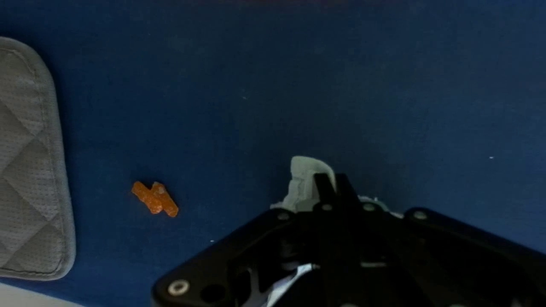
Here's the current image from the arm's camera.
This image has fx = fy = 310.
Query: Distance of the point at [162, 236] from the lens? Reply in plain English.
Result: The point at [162, 236] sits 10.7 inches from the camera.
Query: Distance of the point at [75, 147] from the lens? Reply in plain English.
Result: The point at [75, 147] sits 10.2 inches from the camera.
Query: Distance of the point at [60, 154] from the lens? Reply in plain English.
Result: The point at [60, 154] sits 9.8 inches from the camera.
